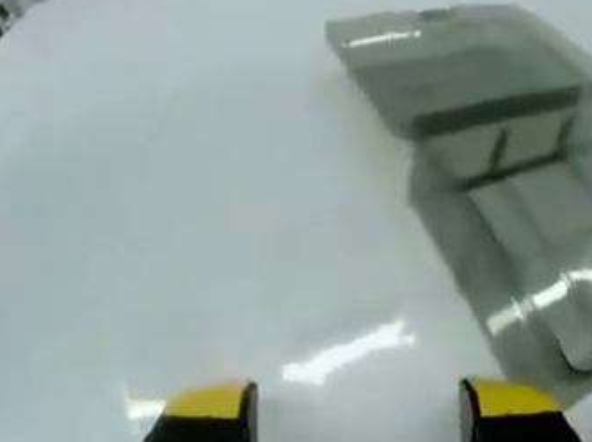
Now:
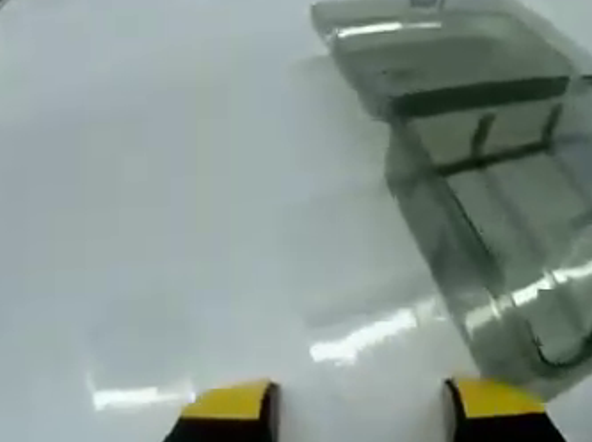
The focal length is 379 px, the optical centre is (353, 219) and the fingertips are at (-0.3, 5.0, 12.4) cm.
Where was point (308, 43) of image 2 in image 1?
[322, 59]
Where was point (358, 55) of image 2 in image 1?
[374, 72]
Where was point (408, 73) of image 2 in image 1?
[425, 90]
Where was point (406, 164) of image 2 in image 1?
[427, 178]
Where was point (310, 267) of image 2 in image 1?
[334, 278]
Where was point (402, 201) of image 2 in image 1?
[424, 213]
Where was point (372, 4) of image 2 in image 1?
[384, 20]
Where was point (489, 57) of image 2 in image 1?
[502, 69]
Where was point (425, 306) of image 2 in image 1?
[448, 312]
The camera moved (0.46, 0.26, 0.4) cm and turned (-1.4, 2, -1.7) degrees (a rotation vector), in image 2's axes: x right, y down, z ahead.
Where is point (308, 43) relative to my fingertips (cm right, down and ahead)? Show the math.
In image 1: (322, 59)
Lens distortion: too large to triangulate
Depth by eye ≈ 25.9 cm
Right of the camera ≈ -3.4 cm
Down from the camera ≈ -13.1 cm
From the fingertips = (right, down, depth) - fingertips = (-3.4, -13.1, 25.9) - (-0.3, 5.0, 12.4) = (-3.1, -18.1, 13.5) cm
Would the fingertips close on that exact spot? no
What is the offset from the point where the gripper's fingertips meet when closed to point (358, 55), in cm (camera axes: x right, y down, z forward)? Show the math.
In image 1: (374, 72)
Lens distortion: small
Without the rotation = (374, 72) rotated by (1.4, -2, 1.7) degrees = (365, 62)
Disparity in x = 365 - 358 = 7 px, too small to triangulate
Depth by eye ≈ 18.9 cm
Right of the camera ≈ 0.2 cm
Down from the camera ≈ -8.8 cm
From the fingertips = (right, down, depth) - fingertips = (0.2, -8.8, 18.9) - (-0.3, 5.0, 12.4) = (0.5, -13.8, 6.5) cm
Would the fingertips close on that exact spot? no
